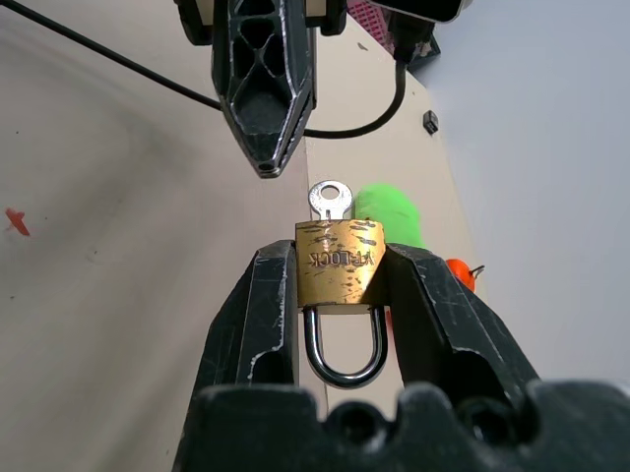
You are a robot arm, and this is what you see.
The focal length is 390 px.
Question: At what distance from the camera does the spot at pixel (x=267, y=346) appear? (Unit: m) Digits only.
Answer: 0.061

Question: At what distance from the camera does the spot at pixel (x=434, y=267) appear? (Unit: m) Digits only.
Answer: 0.080

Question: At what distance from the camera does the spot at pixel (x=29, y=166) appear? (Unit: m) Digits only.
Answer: 0.218

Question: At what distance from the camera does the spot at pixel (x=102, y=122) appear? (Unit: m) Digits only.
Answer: 0.261

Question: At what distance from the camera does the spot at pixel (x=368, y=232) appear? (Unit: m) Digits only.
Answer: 0.101

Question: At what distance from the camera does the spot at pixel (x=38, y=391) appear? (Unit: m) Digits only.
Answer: 0.180

